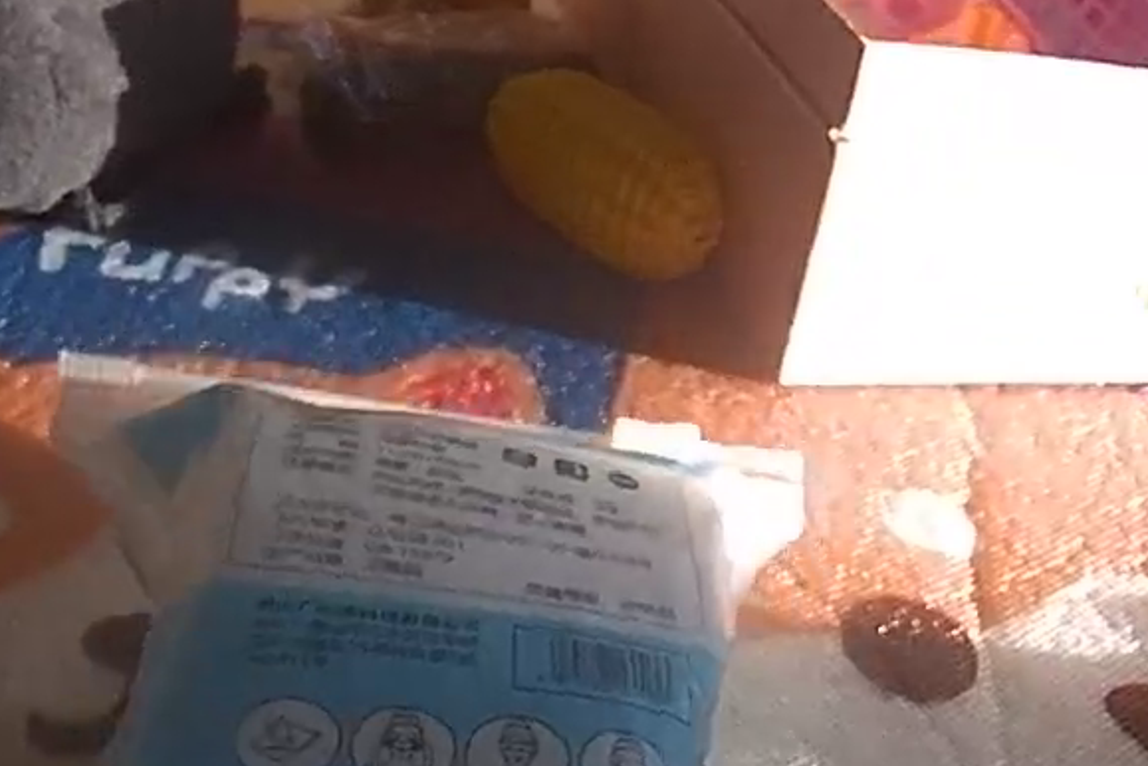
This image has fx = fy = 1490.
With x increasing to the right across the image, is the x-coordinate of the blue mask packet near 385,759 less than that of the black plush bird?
no

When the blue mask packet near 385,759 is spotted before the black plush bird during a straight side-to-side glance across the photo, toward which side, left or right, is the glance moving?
left

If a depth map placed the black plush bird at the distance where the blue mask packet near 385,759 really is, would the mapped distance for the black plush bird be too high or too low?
too low

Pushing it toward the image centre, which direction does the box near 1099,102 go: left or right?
left

